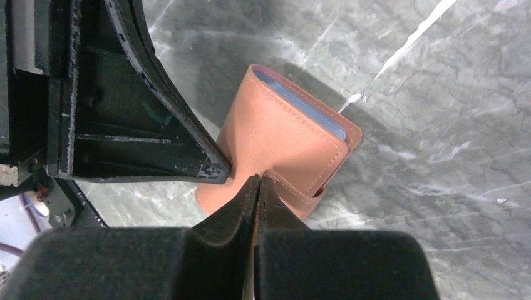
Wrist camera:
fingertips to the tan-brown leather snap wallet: 2.8 cm.
